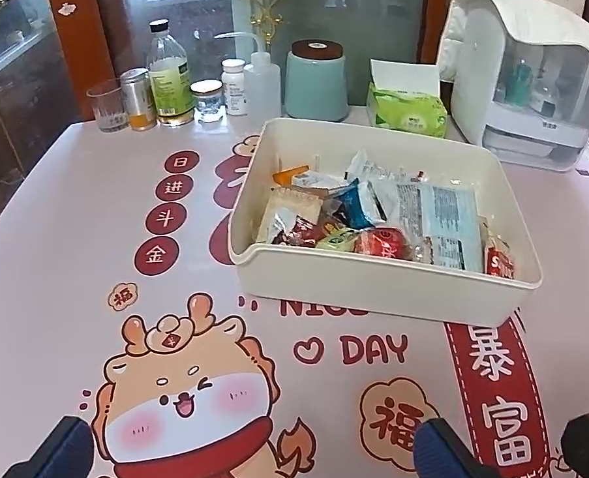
### Which sits further from the lens, pixel (361, 342) or the white covered appliance at pixel (531, 84)?
the white covered appliance at pixel (531, 84)

### I need to know which of pixel (396, 356) and pixel (534, 120) is farther from the camera.
pixel (534, 120)

### How far does the camera sit from the green tissue pack at pixel (407, 104) (metres)?
about 0.638 metres

### Compute the depth of the cream plastic bin at pixel (381, 285) in camera coordinates. In metres, please.
about 0.366 metres

### Find the distance between the teal canister at pixel (316, 81) and the camera. In metres, please.
about 0.629 metres

### depth from camera for pixel (8, 149)
In metres, please.
about 0.819 metres

### How far does the camera sit from pixel (425, 146) (metres)?
about 0.510 metres

